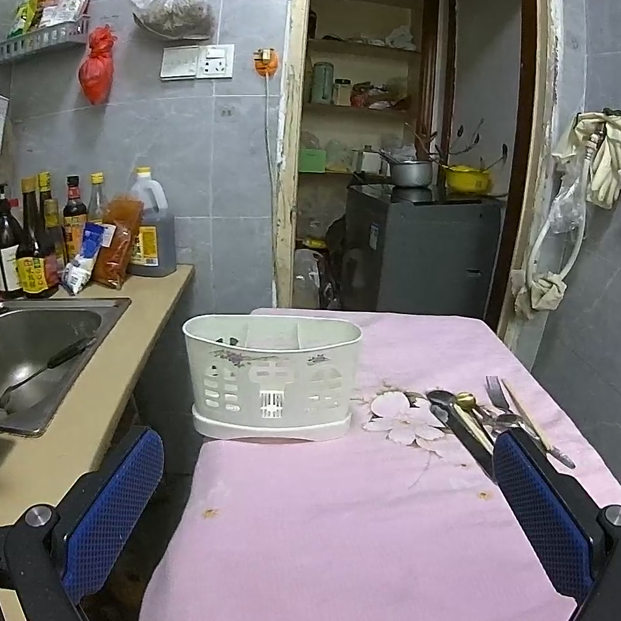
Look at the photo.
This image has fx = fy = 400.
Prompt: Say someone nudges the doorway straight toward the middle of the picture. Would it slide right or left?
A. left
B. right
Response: A. left

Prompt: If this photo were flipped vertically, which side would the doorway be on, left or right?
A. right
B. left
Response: A. right

